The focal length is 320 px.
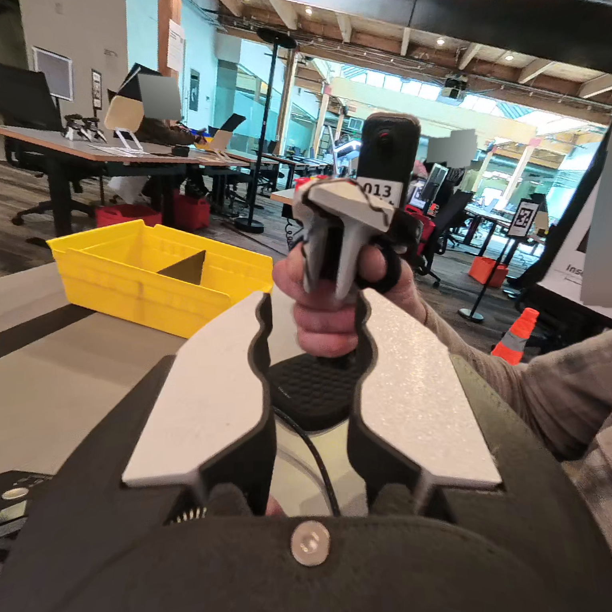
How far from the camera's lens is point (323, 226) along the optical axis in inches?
7.54

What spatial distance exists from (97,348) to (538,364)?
1.876ft

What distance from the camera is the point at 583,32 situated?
3116 millimetres

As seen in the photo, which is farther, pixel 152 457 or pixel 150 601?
pixel 152 457

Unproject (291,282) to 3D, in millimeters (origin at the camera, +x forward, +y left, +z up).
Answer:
(222, 9, 16)

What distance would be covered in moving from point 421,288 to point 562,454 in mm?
3319

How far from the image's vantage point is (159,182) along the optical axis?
305.3 cm

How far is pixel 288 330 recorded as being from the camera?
60.4 cm

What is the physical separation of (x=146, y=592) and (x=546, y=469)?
0.07 m

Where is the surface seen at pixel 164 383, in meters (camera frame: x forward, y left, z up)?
(0.082, 0.036, -0.020)

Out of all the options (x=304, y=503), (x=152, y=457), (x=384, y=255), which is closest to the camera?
(x=152, y=457)

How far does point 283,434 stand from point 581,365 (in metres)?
0.34

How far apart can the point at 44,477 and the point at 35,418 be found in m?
0.11

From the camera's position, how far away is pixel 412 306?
0.26 meters

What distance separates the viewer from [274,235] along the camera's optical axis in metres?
4.10

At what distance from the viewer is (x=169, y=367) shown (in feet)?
0.29

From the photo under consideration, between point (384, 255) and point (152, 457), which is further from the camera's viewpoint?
point (384, 255)

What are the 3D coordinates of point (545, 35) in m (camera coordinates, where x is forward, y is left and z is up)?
(3.213, -2.349, 2.641)

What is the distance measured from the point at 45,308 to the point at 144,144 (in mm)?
2982

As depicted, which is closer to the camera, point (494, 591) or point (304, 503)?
point (494, 591)

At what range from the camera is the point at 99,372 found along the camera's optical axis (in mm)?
410

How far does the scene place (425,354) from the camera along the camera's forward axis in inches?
3.58

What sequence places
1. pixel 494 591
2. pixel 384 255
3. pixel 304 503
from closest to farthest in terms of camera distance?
pixel 494 591 → pixel 384 255 → pixel 304 503
